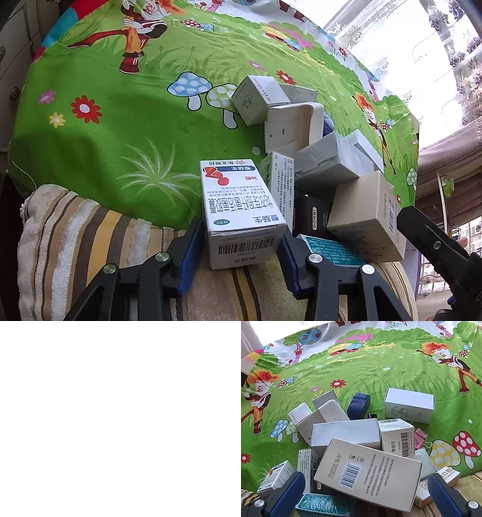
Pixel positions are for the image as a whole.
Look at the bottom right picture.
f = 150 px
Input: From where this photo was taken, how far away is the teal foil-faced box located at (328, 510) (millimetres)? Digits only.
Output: 135
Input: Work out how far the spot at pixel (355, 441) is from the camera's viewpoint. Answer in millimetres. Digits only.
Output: 173
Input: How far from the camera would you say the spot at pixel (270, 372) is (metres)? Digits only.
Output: 0.445
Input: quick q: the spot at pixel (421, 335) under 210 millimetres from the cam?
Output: no
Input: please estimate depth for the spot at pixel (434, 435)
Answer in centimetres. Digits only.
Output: 23.2
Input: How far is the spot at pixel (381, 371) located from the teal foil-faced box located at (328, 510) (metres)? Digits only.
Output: 0.320
